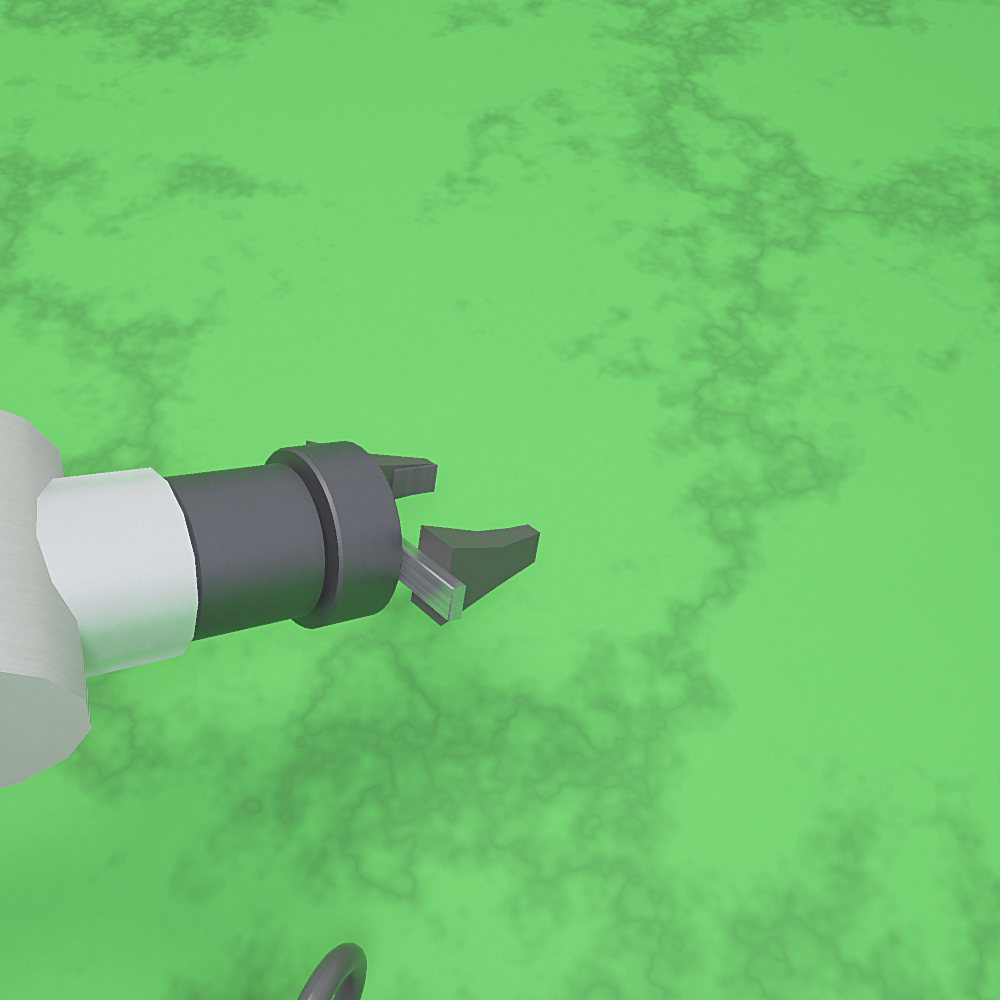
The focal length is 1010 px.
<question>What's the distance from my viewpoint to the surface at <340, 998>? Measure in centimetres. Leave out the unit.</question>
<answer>37.5</answer>
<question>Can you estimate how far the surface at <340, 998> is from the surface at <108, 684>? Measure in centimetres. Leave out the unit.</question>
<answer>19.3</answer>
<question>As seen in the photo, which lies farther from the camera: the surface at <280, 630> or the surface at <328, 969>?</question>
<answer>surface at <280, 630></answer>
